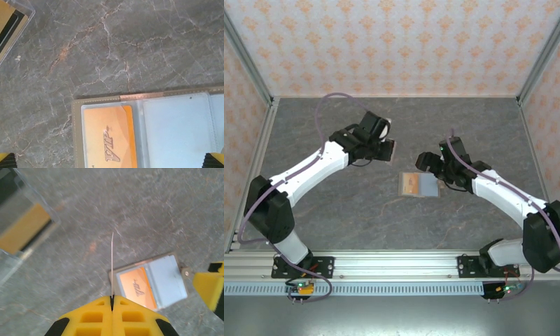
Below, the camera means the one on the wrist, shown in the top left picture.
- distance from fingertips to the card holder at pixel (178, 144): 10.1 cm
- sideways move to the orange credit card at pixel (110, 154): right by 0.2 cm
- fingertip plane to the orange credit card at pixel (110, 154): 8.6 cm
